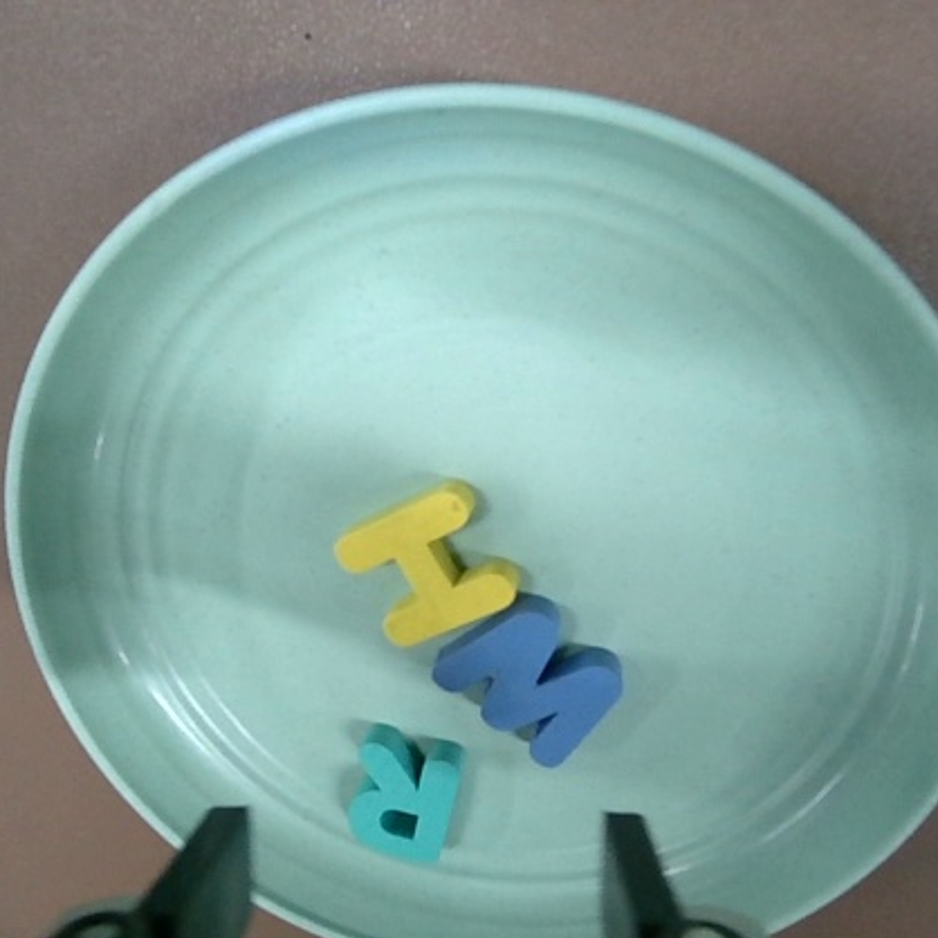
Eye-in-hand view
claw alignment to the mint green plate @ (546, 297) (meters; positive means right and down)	0.023, -0.109
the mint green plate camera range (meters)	0.165
